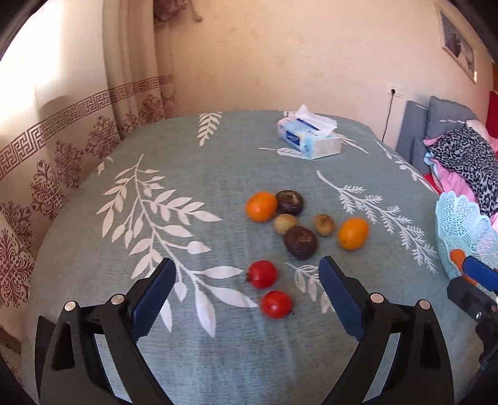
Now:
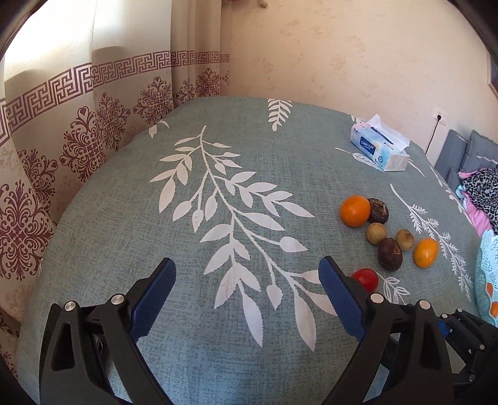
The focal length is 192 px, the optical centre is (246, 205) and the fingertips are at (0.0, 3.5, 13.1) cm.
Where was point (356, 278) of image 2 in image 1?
[252, 271]
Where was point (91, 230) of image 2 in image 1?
[59, 258]
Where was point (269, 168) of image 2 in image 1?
[187, 183]
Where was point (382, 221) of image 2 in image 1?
[293, 211]
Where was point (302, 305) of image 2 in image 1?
[201, 297]
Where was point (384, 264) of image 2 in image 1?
[292, 253]
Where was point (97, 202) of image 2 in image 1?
[61, 236]
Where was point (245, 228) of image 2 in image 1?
[161, 239]
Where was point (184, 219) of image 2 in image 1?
[119, 239]
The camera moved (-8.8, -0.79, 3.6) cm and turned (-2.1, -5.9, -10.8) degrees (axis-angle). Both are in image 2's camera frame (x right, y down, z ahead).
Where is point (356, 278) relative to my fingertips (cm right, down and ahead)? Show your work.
In image 1: (252, 271)
Lens distortion: too large to triangulate
Depth by eye ≈ 14.0 cm
Right of the camera ≈ 9.7 cm
Down from the camera ≈ 6.4 cm
From the fingertips = (right, down, depth) - fingertips = (9.7, 6.4, 14.0) - (0.0, 3.5, 13.1) = (9.7, 2.9, 0.9) cm
Is that point where the fingertips would close? no
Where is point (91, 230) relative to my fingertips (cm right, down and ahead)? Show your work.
In image 1: (59, 258)
Lens distortion: too large to triangulate
Depth by eye ≈ 15.8 cm
Right of the camera ≈ -17.1 cm
Down from the camera ≈ 2.7 cm
From the fingertips = (right, down, depth) - fingertips = (-17.1, 2.7, 15.8) - (0.0, 3.5, 13.1) = (-17.1, -0.8, 2.7) cm
Is that point where the fingertips would close? no
